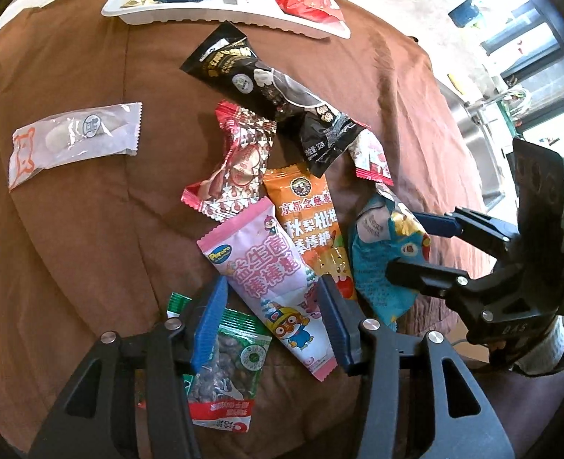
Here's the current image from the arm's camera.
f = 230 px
**How far does the green packet near (227, 359) lie from the point of view of this shot?**
108 mm

**What depth would a depth sensor at the camera report for the spot at pixel (240, 70)?**
117 mm

**Which is nearer to the camera, would you say: the orange packet near (308, 215) or the pink packet near (264, 278)?**
the pink packet

**What's the depth of the spot at pixel (239, 155) in this frame?**
118 mm

**Need depth of the spot at pixel (373, 100) from the camera.**
213 mm

**How far is the pink packet near (264, 278) to the orange packet near (308, 215)?**
49 mm

